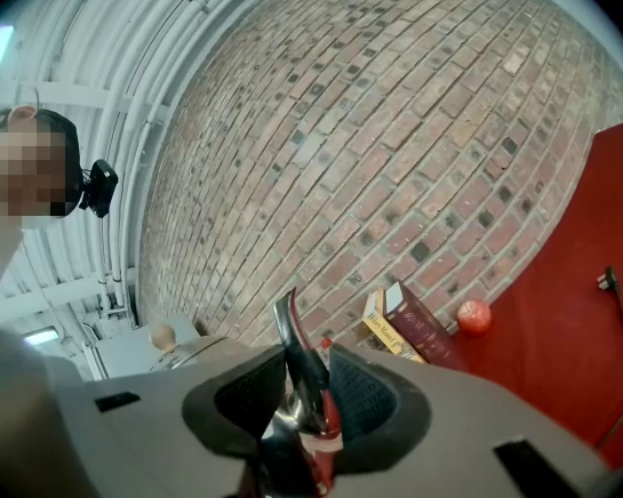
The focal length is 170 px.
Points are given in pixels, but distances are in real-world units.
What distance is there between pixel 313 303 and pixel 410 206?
0.380 m

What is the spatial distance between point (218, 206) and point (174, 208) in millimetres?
444

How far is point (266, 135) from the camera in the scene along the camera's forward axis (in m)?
0.521

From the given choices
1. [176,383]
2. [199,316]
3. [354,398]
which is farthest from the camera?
[199,316]

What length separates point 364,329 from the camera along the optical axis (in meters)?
0.454

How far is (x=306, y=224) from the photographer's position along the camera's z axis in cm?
49.6

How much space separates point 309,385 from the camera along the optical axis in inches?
3.77

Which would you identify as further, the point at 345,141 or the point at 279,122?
the point at 279,122

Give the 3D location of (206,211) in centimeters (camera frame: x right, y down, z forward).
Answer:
(-46.2, -17.0, 69.0)

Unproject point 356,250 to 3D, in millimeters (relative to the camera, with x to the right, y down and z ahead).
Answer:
(117, 4, 446)

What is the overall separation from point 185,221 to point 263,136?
0.594 metres

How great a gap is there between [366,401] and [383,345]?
1.483ft

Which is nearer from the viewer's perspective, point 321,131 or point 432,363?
point 432,363

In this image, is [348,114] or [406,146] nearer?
[406,146]

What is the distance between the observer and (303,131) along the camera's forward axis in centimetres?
46.8

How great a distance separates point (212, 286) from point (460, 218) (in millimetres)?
935

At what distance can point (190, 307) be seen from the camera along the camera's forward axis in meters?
0.866

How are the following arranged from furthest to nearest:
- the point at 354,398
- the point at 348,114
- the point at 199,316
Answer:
the point at 199,316 → the point at 348,114 → the point at 354,398

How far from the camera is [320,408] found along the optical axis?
0.299 feet

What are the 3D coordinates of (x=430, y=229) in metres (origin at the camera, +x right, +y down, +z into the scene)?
(0.280, -0.050, 0.365)

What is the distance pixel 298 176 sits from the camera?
49.0 cm

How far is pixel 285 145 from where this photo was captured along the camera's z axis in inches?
19.59
